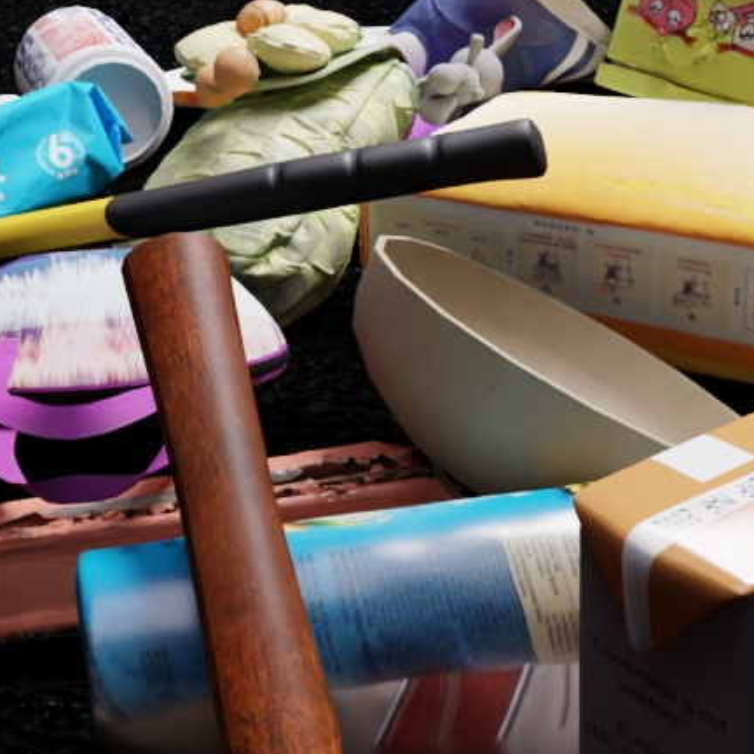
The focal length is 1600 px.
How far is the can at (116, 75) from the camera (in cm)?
98.9
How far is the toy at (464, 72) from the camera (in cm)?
81.5
